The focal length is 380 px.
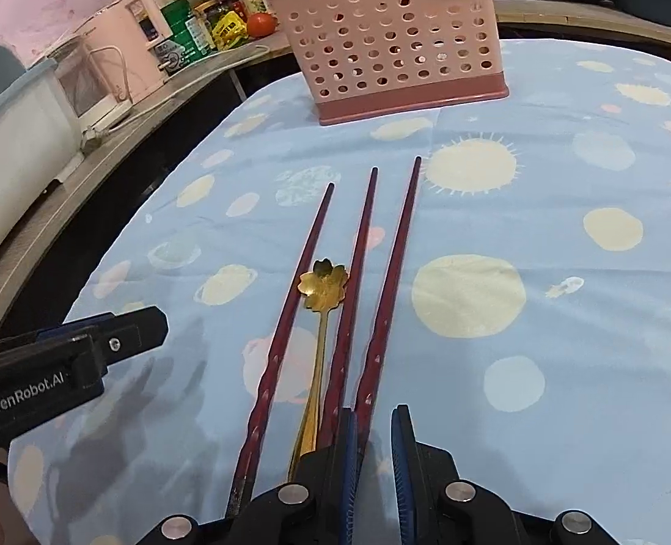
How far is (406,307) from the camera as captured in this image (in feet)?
0.57

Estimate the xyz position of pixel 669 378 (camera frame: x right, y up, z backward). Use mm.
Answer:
(134, -37, -103)

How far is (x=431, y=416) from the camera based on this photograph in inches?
5.32

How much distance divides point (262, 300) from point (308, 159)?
150mm

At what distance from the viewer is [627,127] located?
0.22 meters

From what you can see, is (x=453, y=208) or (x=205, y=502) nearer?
(x=205, y=502)

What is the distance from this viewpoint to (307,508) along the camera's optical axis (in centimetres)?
6.8

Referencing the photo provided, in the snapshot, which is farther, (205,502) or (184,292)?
(184,292)

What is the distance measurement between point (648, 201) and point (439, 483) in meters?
0.20

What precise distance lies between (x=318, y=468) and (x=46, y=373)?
90mm

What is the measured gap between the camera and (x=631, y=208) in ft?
0.54

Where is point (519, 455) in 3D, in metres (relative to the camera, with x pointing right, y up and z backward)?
(0.066, -0.064, -0.112)

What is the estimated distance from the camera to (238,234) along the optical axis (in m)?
0.27

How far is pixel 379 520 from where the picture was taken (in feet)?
0.38

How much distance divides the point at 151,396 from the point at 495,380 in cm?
18.5

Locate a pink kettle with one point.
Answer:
(136, 32)

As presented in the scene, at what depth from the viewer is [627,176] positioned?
18.2 centimetres

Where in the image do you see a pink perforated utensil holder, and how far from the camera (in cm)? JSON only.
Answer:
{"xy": [386, 47], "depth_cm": 28.7}

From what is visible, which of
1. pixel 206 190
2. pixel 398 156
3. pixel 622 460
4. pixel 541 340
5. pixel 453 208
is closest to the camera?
pixel 622 460

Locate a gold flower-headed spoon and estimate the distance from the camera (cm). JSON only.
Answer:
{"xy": [320, 289], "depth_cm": 19.3}
